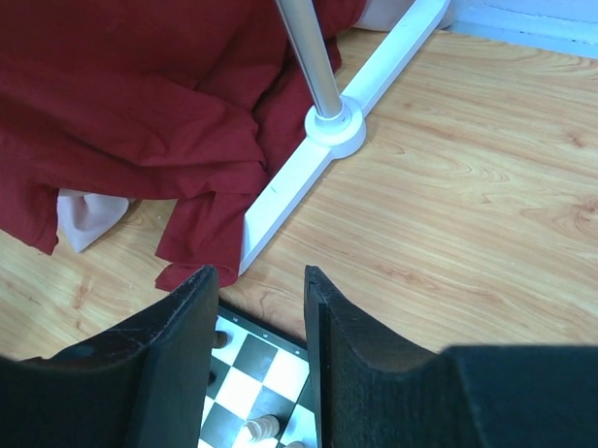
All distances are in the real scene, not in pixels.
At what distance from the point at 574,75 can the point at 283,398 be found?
1.285ft

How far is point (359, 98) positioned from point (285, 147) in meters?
0.09

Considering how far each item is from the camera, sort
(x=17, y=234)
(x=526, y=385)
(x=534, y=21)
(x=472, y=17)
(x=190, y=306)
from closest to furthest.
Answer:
(x=526, y=385) < (x=190, y=306) < (x=17, y=234) < (x=534, y=21) < (x=472, y=17)

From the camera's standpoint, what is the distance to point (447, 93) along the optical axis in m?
0.42

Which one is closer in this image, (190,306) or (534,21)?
(190,306)

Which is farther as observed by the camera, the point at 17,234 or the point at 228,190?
the point at 228,190

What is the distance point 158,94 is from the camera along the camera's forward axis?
1.262 ft

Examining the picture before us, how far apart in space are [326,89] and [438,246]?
0.544ft

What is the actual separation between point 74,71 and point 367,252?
293mm

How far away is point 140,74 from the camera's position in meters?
0.37

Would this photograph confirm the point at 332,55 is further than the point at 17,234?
Yes

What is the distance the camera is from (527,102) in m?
0.40

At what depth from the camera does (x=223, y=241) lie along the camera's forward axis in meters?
0.37

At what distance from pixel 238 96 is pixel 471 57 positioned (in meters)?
0.24

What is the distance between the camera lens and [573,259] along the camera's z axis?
13.54 inches

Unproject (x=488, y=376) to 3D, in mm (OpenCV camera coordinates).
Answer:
(15, 12, 33)

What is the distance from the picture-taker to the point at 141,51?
0.34 meters

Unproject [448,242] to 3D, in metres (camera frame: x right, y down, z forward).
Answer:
(0.130, 0.016, 0.370)

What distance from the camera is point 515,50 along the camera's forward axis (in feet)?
1.38

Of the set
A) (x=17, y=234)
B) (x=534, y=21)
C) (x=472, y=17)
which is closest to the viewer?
(x=17, y=234)

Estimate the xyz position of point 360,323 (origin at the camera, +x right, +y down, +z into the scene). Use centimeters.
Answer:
(1.3, 2.2, 9.3)

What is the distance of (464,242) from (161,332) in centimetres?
33.0

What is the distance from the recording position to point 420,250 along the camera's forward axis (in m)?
0.37
